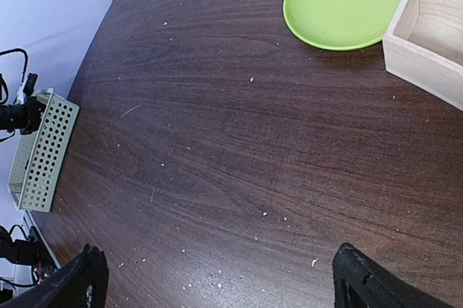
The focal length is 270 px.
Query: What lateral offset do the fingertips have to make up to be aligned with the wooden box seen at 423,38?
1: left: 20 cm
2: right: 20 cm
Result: 2
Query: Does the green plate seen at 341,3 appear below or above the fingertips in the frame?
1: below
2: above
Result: 2
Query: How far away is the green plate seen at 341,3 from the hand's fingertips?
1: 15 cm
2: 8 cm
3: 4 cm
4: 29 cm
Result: 4
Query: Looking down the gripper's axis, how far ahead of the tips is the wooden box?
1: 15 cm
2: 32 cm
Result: 1
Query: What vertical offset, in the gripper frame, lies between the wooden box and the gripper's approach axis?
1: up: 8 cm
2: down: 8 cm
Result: 1
